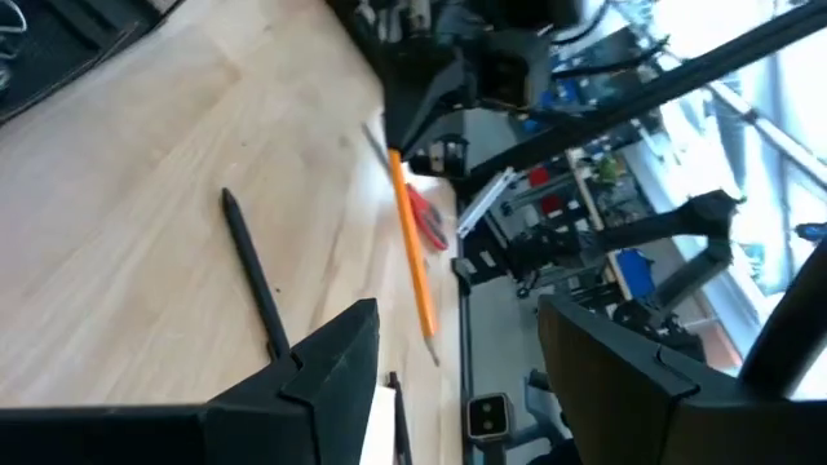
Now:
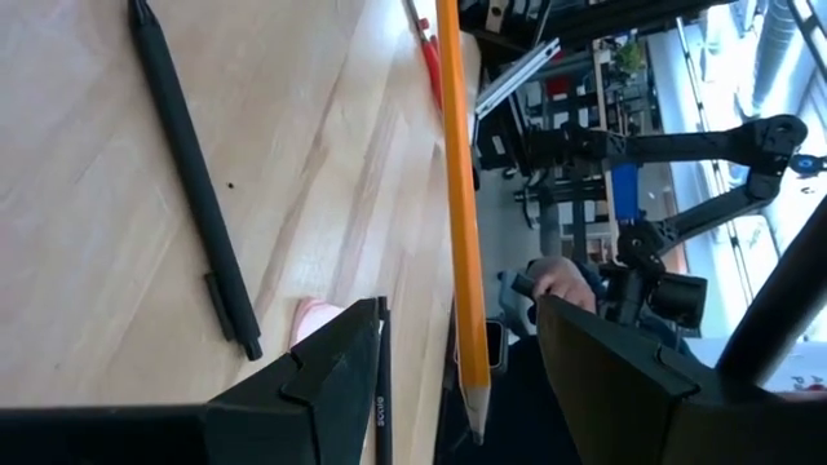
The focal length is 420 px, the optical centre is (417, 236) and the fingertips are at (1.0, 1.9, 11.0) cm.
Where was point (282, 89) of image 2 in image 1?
[304, 231]
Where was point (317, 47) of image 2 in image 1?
[324, 205]
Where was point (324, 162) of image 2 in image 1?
[337, 273]
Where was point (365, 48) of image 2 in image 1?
[357, 201]
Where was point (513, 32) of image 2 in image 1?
[450, 169]
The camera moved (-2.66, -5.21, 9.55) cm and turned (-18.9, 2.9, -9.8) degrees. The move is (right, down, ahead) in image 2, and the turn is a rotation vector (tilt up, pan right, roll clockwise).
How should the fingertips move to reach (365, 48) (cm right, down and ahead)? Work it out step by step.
Same point in image 1: (357, 201)
Lens distortion: small
With the camera's turn undone = (357, 201) rotated by (18.9, -2.9, 9.8) degrees = (349, 38)
Shift in x = 349 - 365 = -16 px
Pixels from centre = 349 - 417 = -68 px
Depth = (focal length · move right - pixels from centre · move ahead) / shift = (420 · (-2.66) - (-68) · 9.55) / (-16) = (-1117.2 - (-649.4)) / (-16) = -467.8 / (-16) = 29.2 cm
Right of the camera ≈ -3.7 cm
Down from the camera ≈ -13.2 cm
Offset = (right, down, depth) - fingertips = (-3.7, -13.2, 29.2) - (1.0, 1.9, 11.0) = (-4.7, -15.1, 18.2) cm
Would closing now pinch that exact spot? no
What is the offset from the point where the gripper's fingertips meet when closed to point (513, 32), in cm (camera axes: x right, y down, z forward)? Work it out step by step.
Same point in image 1: (450, 169)
Lens distortion: small
With the camera's turn undone = (450, 169) rotated by (18.9, -2.9, 9.8) degrees = (456, 20)
Shift in x = 456 - 513 = -57 px
Pixels from centre = 456 - 417 = 39 px
Depth = (focal length · move right - pixels from centre · move ahead) / shift = (420 · (-2.66) - 39 · 9.55) / (-57) = (-1117.2 - 372.45) / (-57) = -1489.65 / (-57) = 26.1 cm
Right of the camera ≈ 6.1 cm
Down from the camera ≈ -12.8 cm
Offset = (right, down, depth) - fingertips = (6.1, -12.8, 26.1) - (1.0, 1.9, 11.0) = (5.1, -14.7, 15.1) cm
Would closing now pinch that exact spot? no
